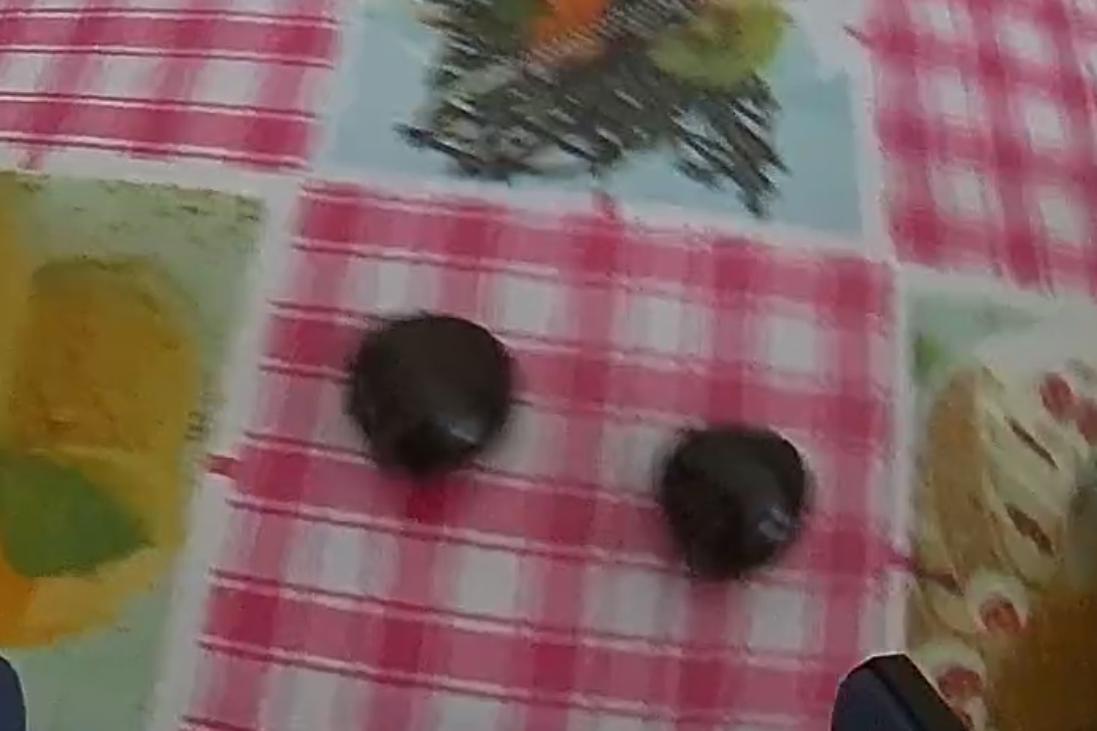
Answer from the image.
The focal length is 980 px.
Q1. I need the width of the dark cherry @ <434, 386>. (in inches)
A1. Roughly 1.1 inches.

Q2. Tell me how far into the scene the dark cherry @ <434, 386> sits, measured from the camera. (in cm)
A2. 15.5 centimetres from the camera.

